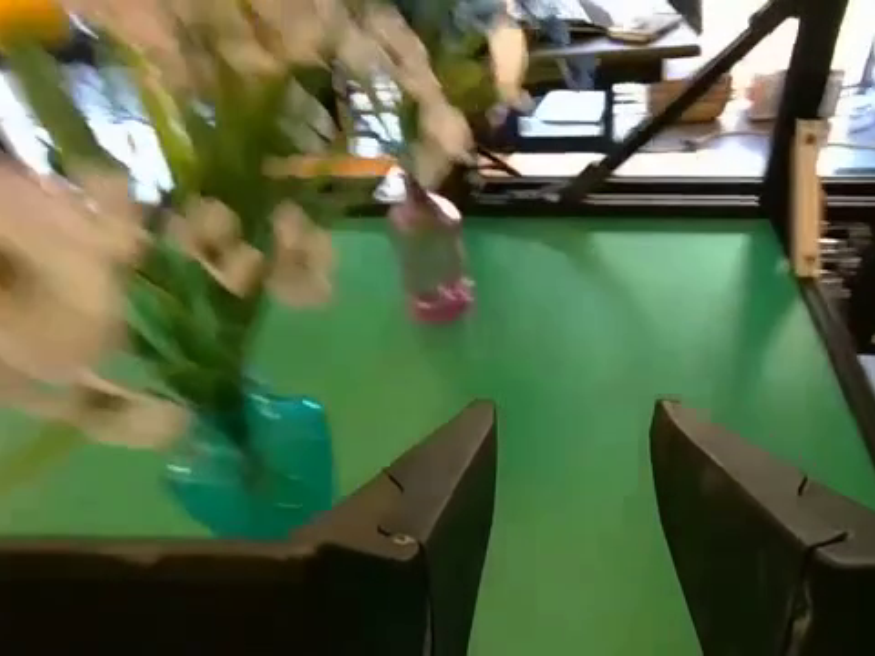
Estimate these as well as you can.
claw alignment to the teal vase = left 0.152 metres, down 0.126 metres
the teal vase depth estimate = 0.316 metres
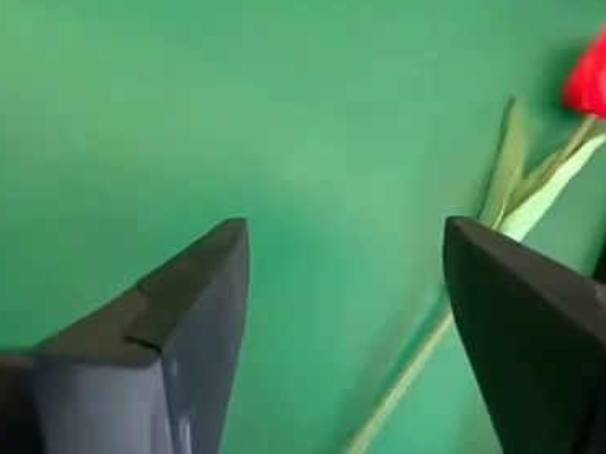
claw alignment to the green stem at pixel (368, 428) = right 0.025 metres, down 0.153 metres
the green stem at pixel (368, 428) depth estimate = 0.251 metres
